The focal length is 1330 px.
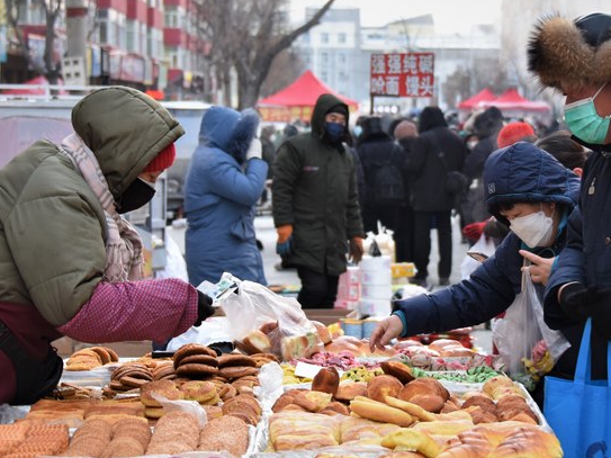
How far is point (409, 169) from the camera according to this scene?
56.8 ft

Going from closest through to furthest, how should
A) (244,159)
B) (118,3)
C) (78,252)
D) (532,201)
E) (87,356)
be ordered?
(78,252) < (532,201) < (87,356) < (244,159) < (118,3)

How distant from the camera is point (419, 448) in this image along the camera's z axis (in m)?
3.93

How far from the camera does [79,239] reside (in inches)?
160

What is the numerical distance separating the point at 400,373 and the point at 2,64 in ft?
151

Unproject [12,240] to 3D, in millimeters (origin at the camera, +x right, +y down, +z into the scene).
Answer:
(-895, 34, 4066)

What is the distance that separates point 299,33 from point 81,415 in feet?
106

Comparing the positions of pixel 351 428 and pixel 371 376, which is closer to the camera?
pixel 351 428

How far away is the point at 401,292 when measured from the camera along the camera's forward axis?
32.1 ft

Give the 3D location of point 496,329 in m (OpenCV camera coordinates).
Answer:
(0.78, 0.41, 5.46)

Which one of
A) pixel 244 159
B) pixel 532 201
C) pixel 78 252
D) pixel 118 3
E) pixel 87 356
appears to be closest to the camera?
pixel 78 252

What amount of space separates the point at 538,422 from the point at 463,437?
1.61 feet

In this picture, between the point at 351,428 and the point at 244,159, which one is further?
the point at 244,159

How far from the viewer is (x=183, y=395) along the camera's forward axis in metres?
4.78

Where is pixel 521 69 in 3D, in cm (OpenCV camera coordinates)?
(1285, -950, 7987)

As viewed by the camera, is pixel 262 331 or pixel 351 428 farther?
pixel 262 331

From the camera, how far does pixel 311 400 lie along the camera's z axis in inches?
187

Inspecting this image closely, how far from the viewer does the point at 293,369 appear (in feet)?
18.7

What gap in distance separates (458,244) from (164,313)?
19.5 m

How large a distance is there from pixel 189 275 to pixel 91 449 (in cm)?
595

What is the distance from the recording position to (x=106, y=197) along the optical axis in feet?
14.2

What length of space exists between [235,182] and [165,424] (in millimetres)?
5323

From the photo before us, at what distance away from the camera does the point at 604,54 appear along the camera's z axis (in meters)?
3.90
